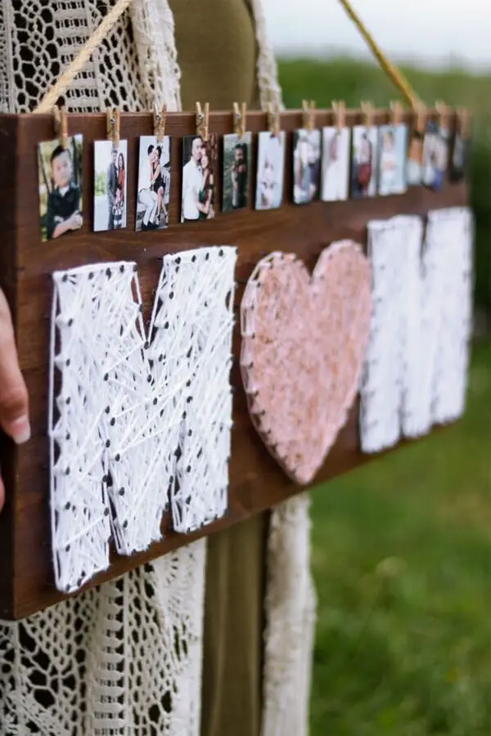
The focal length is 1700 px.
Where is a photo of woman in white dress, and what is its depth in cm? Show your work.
Location: (270, 170)
Endpoints: (268, 208), (272, 133)
Apparent size = √((272 - 268)² + (208 - 133)²) = 75 px
Actual size ≈ 5.3 cm
Distance from the camera = focal length × actual size / apparent size = 1700 × 5.3 / 75 = 120.1 cm
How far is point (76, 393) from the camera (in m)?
1.02
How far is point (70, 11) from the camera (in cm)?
108.5
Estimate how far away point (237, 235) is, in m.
1.16
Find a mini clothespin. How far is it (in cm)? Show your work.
Location: (60, 125)
Endpoints: (56, 105), (65, 150)
Apparent size = √((65 - 56)² + (150 - 105)²) = 46 px
Actual size ≈ 2.6 cm
Distance from the camera = focal length × actual size / apparent size = 1700 × 2.6 / 46 = 96.1 cm
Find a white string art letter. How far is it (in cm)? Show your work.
Location: (138, 406)
Endpoints: (79, 585), (168, 257)
Apparent size = √((168 - 79)² + (585 - 257)²) = 340 px
Actual size ≈ 21.3 cm
Distance from the camera = focal length × actual size / apparent size = 1700 × 21.3 / 340 = 106.5 cm
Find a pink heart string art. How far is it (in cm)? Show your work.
Location: (304, 352)
Endpoints: (290, 476), (326, 249)
Apparent size = √((326 - 290)² + (476 - 249)²) = 230 px
Actual size ≈ 16.8 cm
Distance from the camera = focal length × actual size / apparent size = 1700 × 16.8 / 230 = 124.2 cm
